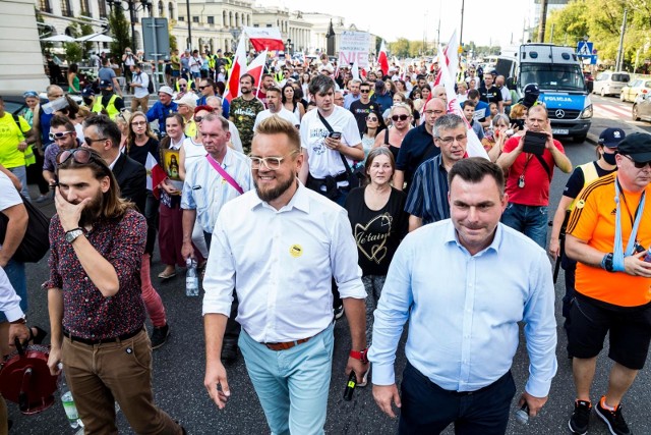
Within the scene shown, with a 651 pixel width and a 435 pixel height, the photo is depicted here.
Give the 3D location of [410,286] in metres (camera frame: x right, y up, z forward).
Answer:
(0.39, -0.32, 2.31)

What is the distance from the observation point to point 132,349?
270cm

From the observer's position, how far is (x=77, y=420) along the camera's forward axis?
3387 mm

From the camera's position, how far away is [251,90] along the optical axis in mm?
7957

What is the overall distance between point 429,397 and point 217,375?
977 millimetres

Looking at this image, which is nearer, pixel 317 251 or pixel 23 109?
pixel 317 251

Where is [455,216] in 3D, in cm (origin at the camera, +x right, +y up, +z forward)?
(55, 0, 215)

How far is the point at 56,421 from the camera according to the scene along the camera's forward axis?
11.8 ft

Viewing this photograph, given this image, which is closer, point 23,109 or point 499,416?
point 499,416

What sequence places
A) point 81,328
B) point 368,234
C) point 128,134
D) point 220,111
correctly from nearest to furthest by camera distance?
point 81,328 < point 368,234 < point 128,134 < point 220,111

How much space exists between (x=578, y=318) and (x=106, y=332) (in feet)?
9.46

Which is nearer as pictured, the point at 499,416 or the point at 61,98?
the point at 499,416

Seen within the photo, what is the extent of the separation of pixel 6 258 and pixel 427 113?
3830 millimetres

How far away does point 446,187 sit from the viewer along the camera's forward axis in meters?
3.90

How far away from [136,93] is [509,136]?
42.3ft

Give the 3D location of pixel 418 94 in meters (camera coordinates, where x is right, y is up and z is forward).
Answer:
(2.49, 3.29, 13.54)

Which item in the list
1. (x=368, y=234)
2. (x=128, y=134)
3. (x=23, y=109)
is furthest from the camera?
(x=23, y=109)

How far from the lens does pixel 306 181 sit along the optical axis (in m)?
5.77

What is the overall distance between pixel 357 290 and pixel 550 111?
1405 cm

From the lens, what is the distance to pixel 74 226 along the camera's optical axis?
2395 mm

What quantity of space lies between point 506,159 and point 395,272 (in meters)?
2.79

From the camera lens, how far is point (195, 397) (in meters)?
3.85

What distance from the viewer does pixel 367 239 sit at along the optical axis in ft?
13.7
